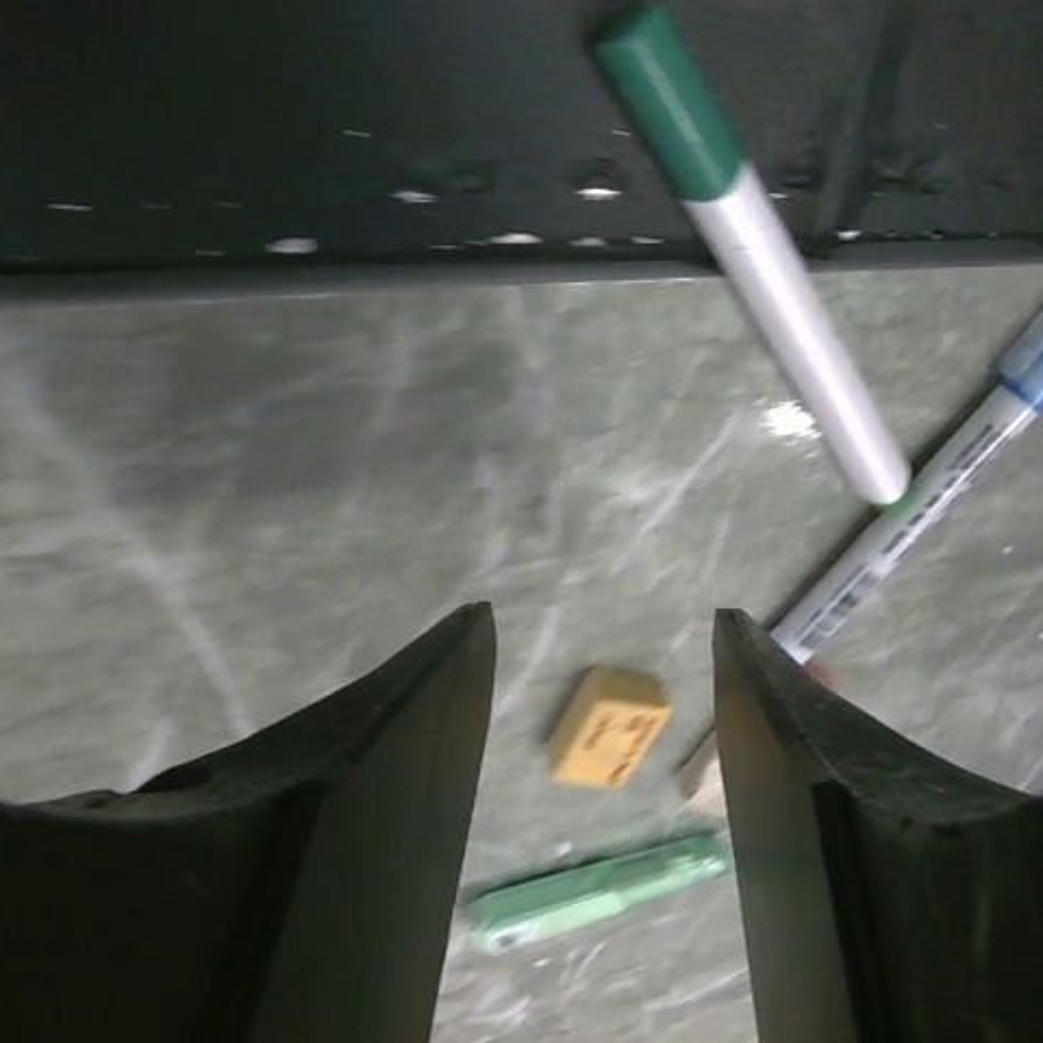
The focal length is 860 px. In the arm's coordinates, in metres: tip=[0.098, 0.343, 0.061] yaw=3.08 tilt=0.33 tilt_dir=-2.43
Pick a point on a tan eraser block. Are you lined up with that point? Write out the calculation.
Tan eraser block: pixel (611, 724)
Where the gripper would land: (553, 472)
Gap right in the image ≈ 0.008 m
Gap up in the image ≈ -0.071 m
Image right, in the arm's axes = (cos(yaw), sin(yaw)) = (cos(3.08), sin(3.08)) = (-0.998, 0.062)
Image up, in the arm's axes = (-sin(yaw), cos(yaw)) = (-0.062, -0.998)
Move = gap right × image right + gap up × image up = 0.008 × (-0.998, 0.062) + (-0.071) × (-0.062, -0.998) = (-0.004, 0.071) m
Target = tip + move = (0.098, 0.343) + (-0.004, 0.071) = (0.094, 0.414) m
Distance to move = √((-0.004)² + 0.071²) = 0.071 m
Lined up (within 0.02 m)? 0.071 ≥ 0.02, so no
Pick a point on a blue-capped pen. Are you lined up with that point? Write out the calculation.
Blue-capped pen: pixel (983, 435)
Where the gripper would land: (553, 472)
Gap right in the image ≈ 0.098 m
Gap up in the image ≈ 0.001 m
Image right, in the arm's axes = (cos(yaw), sin(yaw)) = (cos(3.08), sin(3.08)) = (-0.998, 0.062)
Image up, in the arm's axes = (-sin(yaw), cos(yaw)) = (-0.062, -0.998)
Move = gap right × image right + gap up × image up = 0.098 × (-0.998, 0.062) + 0.001 × (-0.062, -0.998) = (-0.098, 0.005) m
Target = tip + move = (0.098, 0.343) + (-0.098, 0.005) = (0.000, 0.348) m
Distance to move = √((-0.098)² + 0.005²) = 0.098 m
Lined up (within 0.02 m)? 0.098 ≥ 0.02, so no
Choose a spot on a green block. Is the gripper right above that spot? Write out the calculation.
Green block: pixel (602, 891)
Where the gripper would land: (553, 472)
Gap right in the image ≈ 0.004 m
Gap up in the image ≈ -0.150 m
Image right, in the arm's axes = (cos(yaw), sin(yaw)) = (cos(3.08), sin(3.08)) = (-0.998, 0.062)
Image up, in the arm's axes = (-sin(yaw), cos(yaw)) = (-0.062, -0.998)
Move = gap right × image right + gap up × image up = 0.004 × (-0.998, 0.062) + (-0.150) × (-0.062, -0.998) = (0.005, 0.150) m
Target = tip + move = (0.098, 0.343) + (0.005, 0.150) = (0.103, 0.493) m
Distance to move = √(0.005² + 0.150²) = 0.150 m
Lined up (within 0.02 m)? 0.150 ≥ 0.02, so no
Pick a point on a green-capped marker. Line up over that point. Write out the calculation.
Green-capped marker: pixel (755, 218)
Where the gripper would land: (553, 472)
Gap right in the image ≈ 0.038 m
Gap up in the image ≈ 0.055 m
Image right, in the arm's axes = (cos(yaw), sin(yaw)) = (cos(3.08), sin(3.08)) = (-0.998, 0.062)
Image up, in the arm's axes = (-sin(yaw), cos(yaw)) = (-0.062, -0.998)
Move = gap right × image right + gap up × image up = 0.038 × (-0.998, 0.062) + 0.055 × (-0.062, -0.998) = (-0.041, -0.053) m
Target = tip + move = (0.098, 0.343) + (-0.041, -0.053) = (0.057, 0.290) m
Distance to move = √((-0.041)² + (-0.053)²) = 0.067 m
Lined up to begin with (within 0.02 m)? 0.067 ≥ 0.02, so no
